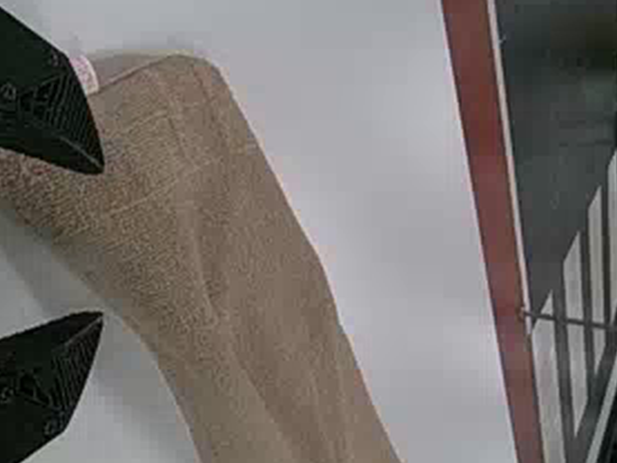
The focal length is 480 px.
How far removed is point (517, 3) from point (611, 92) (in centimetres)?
302.3

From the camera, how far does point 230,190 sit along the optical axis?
273 millimetres

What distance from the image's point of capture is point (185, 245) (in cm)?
23.9

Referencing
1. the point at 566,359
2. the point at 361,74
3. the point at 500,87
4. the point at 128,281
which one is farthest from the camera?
the point at 566,359

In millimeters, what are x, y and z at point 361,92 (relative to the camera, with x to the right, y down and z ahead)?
(43, -113, 399)

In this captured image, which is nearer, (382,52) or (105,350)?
(105,350)

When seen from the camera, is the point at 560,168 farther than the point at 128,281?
Yes

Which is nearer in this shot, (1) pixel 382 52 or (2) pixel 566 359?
(1) pixel 382 52

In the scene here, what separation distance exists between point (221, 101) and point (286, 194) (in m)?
0.09

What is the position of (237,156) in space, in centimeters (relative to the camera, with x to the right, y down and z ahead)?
(-4.1, -4.3, 27.6)

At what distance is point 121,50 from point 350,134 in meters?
0.20

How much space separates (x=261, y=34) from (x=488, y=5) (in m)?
2.79

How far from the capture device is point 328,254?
37.8cm

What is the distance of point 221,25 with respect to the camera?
285 mm

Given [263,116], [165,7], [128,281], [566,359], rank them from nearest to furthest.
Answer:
[128,281] → [165,7] → [263,116] → [566,359]

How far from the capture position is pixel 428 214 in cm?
50.4

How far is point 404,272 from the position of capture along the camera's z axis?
472 millimetres

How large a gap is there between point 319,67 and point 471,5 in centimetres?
250.2

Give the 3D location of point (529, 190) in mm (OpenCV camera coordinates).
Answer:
(1508, -282, 3428)

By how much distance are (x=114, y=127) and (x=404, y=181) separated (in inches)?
11.90

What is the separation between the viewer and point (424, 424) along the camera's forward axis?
529 mm

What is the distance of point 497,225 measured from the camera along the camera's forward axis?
301.3cm

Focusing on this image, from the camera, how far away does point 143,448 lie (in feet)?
0.86
